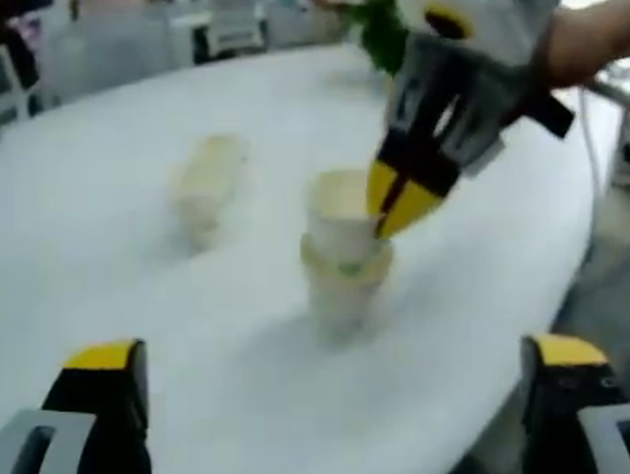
Out of the round white table located at [99, 268] and the green plant located at [377, 23], which is closer in?
Answer: The round white table.
Out of the spot at pixel [479, 468] and the spot at pixel [61, 222], which is closer in?
Answer: The spot at pixel [479, 468].
Out of the spot at pixel [204, 18] and the spot at pixel [182, 244], which is closer in?
Answer: The spot at pixel [182, 244].
Out of the spot at pixel [165, 316] and the spot at pixel [466, 460], which is closer in?
Answer: The spot at pixel [466, 460].
